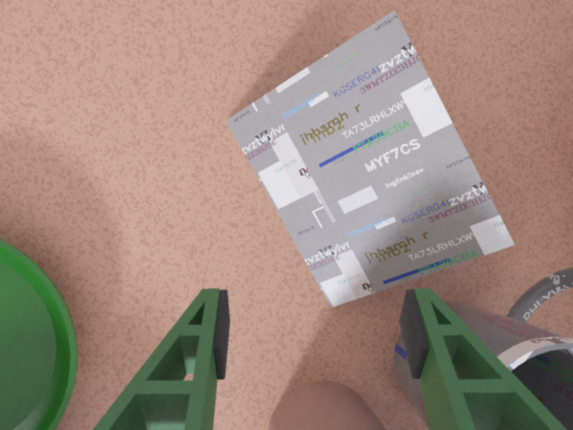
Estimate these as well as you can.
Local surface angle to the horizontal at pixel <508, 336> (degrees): 88
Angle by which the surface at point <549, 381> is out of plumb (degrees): 3
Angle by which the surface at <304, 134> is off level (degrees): 37
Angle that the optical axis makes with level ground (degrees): 82
